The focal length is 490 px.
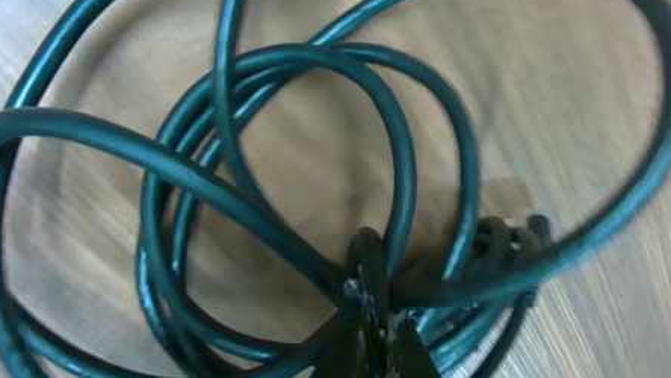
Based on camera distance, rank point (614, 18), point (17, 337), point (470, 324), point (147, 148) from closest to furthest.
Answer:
point (147, 148) < point (17, 337) < point (470, 324) < point (614, 18)

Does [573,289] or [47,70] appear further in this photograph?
[573,289]

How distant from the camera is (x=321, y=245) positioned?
180mm

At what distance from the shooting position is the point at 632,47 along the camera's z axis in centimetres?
20.4

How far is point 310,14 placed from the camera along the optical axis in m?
0.152

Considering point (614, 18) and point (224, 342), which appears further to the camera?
point (614, 18)

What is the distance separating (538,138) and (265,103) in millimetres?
118

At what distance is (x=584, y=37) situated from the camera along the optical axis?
0.193m

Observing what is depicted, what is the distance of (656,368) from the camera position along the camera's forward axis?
0.300 metres

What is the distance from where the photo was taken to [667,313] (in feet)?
0.932

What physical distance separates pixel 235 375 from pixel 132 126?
7.7cm

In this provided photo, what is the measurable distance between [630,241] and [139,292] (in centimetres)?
23.4

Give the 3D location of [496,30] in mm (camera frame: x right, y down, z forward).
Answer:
(60, -59, 177)

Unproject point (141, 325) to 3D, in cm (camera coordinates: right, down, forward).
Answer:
(-6.2, 4.4, 16.5)

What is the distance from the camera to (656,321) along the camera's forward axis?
282 mm

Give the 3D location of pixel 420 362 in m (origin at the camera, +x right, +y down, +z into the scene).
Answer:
(0.013, 0.026, 0.073)

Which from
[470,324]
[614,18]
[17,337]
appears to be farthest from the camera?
[614,18]

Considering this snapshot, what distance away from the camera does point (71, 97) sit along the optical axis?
0.137m

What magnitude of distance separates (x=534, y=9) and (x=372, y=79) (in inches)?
3.32

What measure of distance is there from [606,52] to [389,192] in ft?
0.380

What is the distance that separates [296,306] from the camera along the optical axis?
185mm

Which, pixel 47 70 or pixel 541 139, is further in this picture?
pixel 541 139
